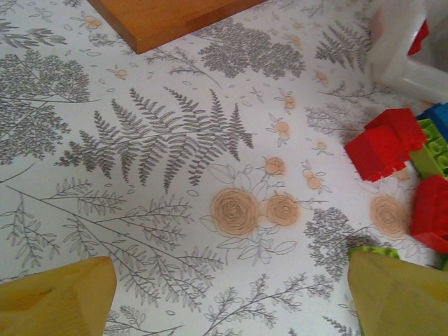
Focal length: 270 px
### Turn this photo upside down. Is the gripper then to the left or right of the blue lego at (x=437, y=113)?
Right

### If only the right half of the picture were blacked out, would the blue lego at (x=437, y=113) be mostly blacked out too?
Yes

